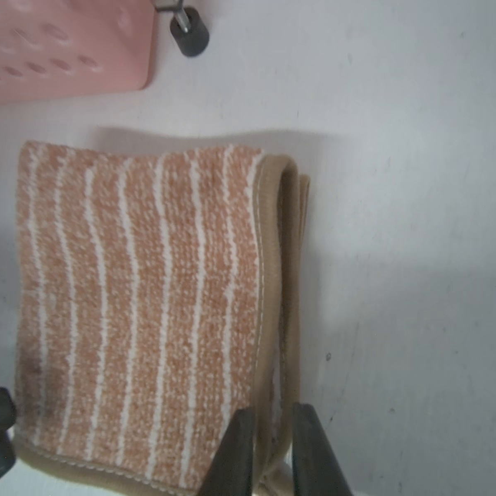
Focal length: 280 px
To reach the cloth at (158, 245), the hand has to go left.
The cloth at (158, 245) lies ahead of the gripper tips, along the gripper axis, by 1.4 in.
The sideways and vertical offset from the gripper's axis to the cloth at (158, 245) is 1.3 in to the left and 1.7 in up.
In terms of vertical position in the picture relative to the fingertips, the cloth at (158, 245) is further up.
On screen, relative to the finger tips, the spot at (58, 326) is higher.
